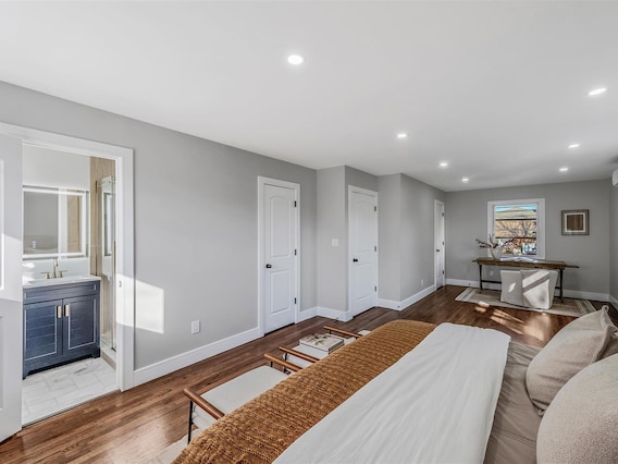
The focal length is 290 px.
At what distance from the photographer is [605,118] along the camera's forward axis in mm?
2503

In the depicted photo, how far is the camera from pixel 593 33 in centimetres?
145

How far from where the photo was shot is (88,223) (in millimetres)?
3691

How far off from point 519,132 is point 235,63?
9.35 ft

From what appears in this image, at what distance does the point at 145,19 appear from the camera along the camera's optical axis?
145 cm

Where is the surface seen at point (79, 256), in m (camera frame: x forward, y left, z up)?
(3.65, 2.77, -0.30)

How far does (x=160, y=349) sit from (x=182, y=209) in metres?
1.36

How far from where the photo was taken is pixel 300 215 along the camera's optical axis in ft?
14.5

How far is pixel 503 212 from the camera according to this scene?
21.4 ft

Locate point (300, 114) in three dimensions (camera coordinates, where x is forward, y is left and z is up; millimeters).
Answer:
(2561, 64, 1034)

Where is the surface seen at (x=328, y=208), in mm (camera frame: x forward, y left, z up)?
(4572, -316, 371)

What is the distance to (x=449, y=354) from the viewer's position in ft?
5.14

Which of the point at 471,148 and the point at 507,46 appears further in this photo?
the point at 471,148

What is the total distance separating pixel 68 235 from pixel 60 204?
15.0 inches

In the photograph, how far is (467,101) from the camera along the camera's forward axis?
224 cm

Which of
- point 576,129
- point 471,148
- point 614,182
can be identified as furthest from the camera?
point 614,182

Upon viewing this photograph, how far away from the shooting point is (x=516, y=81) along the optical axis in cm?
192

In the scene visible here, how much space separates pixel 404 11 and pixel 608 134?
10.4 ft

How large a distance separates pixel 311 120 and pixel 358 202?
2.26 m

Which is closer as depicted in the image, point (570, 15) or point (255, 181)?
point (570, 15)

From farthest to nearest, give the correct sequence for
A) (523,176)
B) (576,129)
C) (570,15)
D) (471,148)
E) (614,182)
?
1. (523,176)
2. (614,182)
3. (471,148)
4. (576,129)
5. (570,15)

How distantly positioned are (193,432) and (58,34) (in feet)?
8.14
